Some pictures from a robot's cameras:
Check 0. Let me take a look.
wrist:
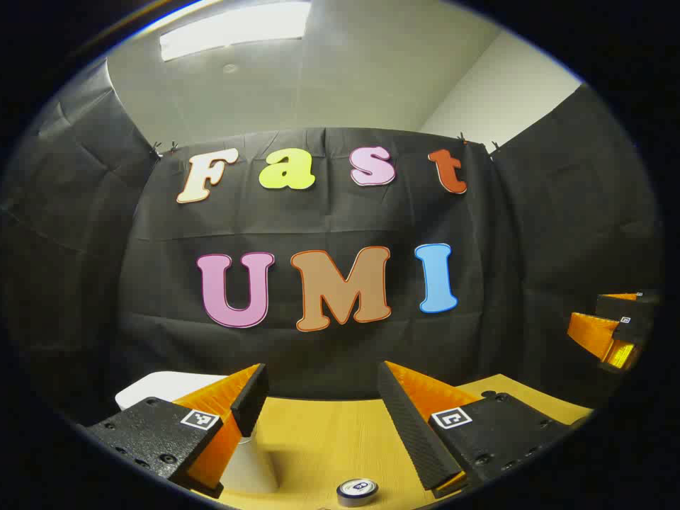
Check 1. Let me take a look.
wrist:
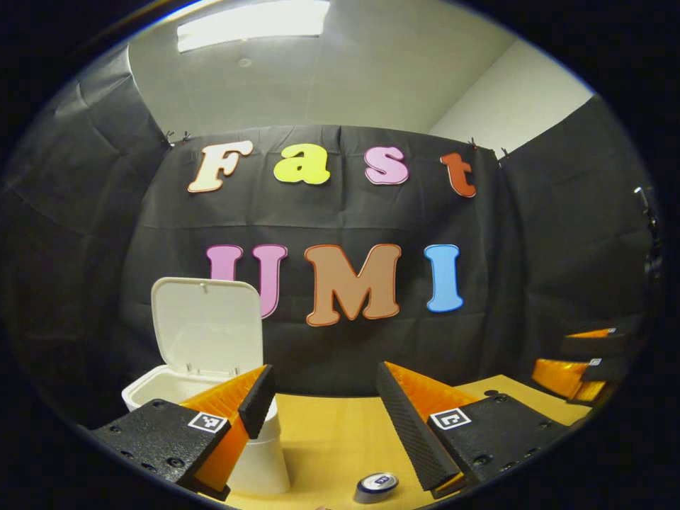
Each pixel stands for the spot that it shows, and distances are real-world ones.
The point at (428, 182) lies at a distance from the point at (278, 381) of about 1.014 m.
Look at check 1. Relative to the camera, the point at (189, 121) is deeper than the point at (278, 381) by 0.962 m.
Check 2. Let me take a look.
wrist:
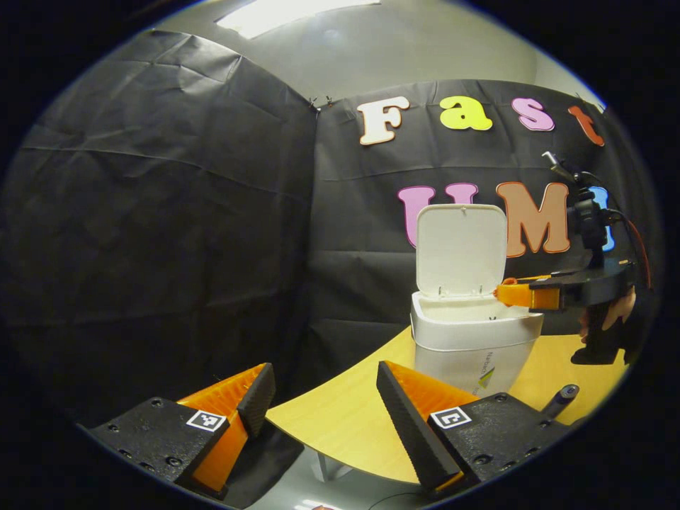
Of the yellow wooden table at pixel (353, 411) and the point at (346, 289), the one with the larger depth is the point at (346, 289).
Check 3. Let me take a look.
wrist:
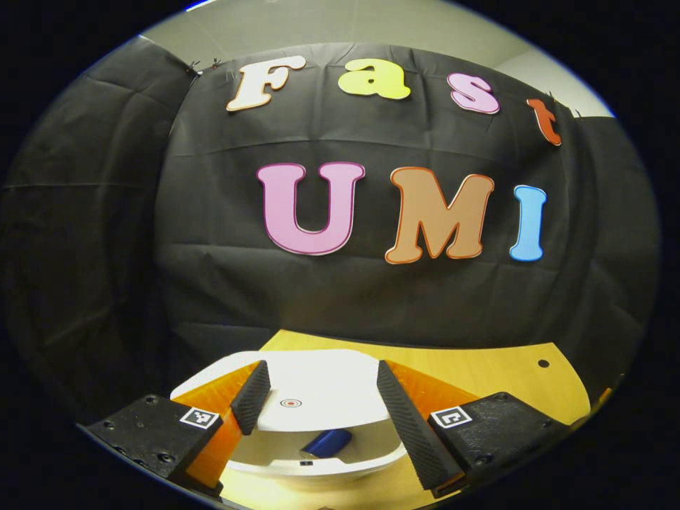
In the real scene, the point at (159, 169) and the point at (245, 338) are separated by 0.811 m, point to point.
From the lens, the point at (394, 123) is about 0.524 m away.
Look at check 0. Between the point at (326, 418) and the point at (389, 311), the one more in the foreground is the point at (326, 418).
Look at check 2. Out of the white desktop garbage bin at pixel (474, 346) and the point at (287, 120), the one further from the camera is the point at (287, 120).
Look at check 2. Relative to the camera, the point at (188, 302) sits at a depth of 0.416 m.
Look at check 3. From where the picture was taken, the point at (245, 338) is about 0.769 m away.
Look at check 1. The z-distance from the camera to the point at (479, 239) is 0.746 m.
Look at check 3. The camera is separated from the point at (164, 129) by 0.496 m.
